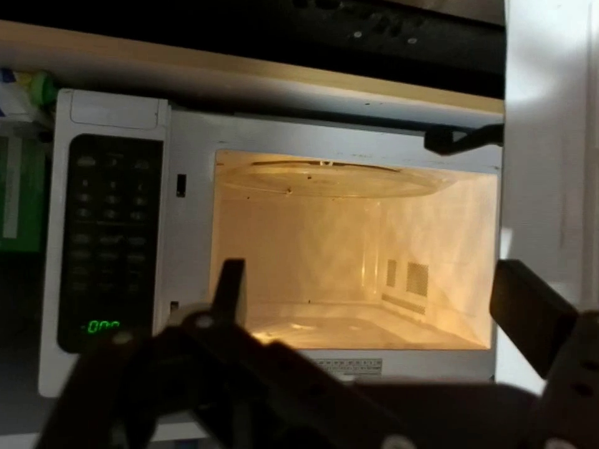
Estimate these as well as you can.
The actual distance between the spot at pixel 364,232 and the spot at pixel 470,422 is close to 29.4 inches.
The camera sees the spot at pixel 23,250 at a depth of 21.3 inches.
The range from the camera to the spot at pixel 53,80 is 17.2 inches.
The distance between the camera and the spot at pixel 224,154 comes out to 18.9 inches.
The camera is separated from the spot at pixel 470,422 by 3.4 inches.
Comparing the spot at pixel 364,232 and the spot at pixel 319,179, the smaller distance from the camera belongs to the spot at pixel 319,179.
